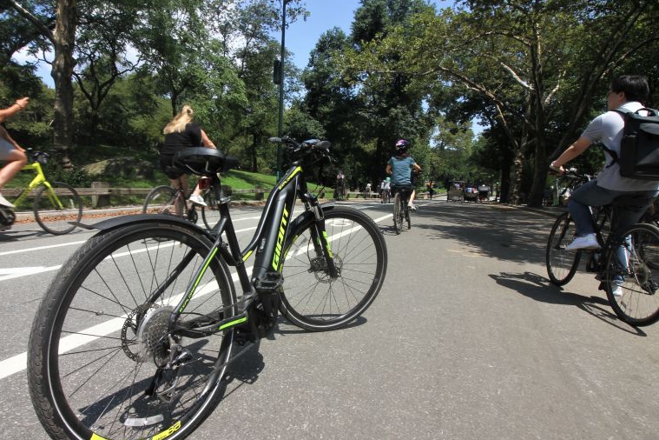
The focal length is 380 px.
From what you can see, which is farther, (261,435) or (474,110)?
(474,110)

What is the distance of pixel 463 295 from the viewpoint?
4.04m

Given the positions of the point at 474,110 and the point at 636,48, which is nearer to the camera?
the point at 636,48

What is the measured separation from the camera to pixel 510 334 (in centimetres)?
306

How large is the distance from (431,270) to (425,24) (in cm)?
1655

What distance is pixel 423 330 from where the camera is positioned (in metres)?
2.99

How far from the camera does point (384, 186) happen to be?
20.6 m

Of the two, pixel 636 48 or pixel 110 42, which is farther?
pixel 110 42

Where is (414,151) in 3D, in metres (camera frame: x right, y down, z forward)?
(10.45, -8.47, 49.03)

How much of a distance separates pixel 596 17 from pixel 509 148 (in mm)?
23761

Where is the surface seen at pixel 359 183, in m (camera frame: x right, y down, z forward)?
(3.36, -4.36, 46.05)

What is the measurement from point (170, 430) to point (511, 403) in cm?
173

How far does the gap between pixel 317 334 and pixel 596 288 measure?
362cm

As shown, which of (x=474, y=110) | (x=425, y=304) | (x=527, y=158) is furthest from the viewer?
(x=527, y=158)

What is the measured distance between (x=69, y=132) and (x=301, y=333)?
13.7m

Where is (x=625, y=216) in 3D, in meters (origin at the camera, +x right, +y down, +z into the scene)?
(2.73, -0.03, 3.78)

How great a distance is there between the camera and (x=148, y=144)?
133 ft

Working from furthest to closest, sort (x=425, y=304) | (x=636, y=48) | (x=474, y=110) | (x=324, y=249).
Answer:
(x=474, y=110) > (x=636, y=48) > (x=425, y=304) > (x=324, y=249)

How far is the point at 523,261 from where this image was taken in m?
6.05

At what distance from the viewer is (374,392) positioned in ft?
6.80

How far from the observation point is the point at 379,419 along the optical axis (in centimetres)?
184

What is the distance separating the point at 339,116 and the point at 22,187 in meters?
30.2

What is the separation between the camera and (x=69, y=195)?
22.0 feet
